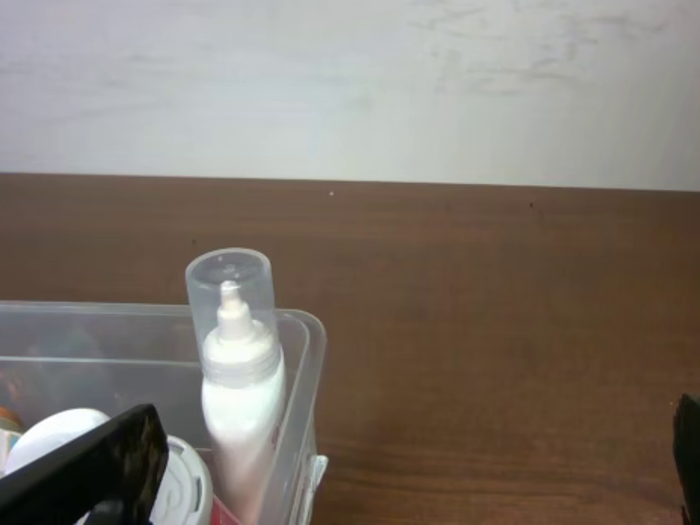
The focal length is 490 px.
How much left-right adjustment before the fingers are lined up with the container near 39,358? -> 18.8cm to the left.
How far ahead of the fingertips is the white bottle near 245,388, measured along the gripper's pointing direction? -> 7.4cm.
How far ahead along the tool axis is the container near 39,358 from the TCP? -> 13.3cm.
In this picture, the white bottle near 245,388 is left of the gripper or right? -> Left.
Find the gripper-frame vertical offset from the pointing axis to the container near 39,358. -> 8.4cm down.
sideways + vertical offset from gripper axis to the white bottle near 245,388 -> 5.9cm to the left, 5.3cm down.
